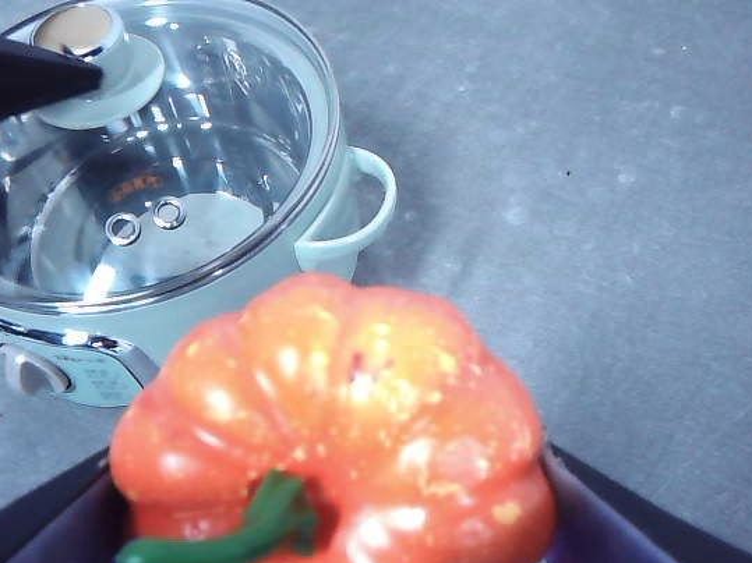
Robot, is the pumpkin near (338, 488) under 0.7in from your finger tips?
no

